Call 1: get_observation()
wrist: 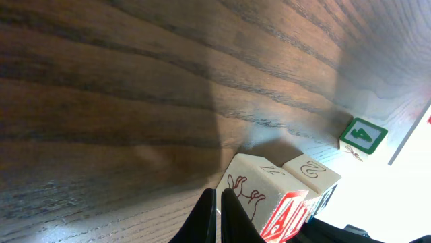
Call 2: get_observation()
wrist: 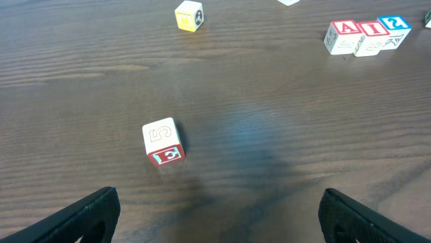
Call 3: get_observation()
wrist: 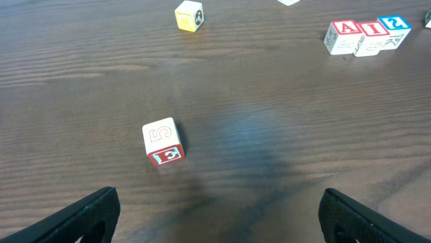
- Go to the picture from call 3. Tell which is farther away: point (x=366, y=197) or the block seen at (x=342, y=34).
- I'd go with the block seen at (x=342, y=34).
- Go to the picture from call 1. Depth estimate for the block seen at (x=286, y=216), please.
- I'd say 10.1cm.
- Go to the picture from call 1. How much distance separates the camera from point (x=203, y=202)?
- Its depth is about 7.8cm.
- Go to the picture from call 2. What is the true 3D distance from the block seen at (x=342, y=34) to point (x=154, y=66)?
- Around 24.0cm, point to point.
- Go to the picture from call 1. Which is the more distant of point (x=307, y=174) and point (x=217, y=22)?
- Point (x=307, y=174) is more distant.
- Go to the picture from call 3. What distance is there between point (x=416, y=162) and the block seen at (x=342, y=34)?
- It's about 16.1cm.
